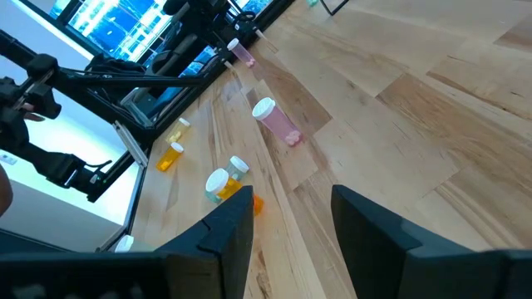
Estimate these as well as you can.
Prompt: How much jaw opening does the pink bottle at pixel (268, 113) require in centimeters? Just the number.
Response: 2.3

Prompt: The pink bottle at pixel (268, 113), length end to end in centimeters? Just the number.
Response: 6.8

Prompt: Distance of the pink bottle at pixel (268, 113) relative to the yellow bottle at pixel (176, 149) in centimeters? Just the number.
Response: 32.6

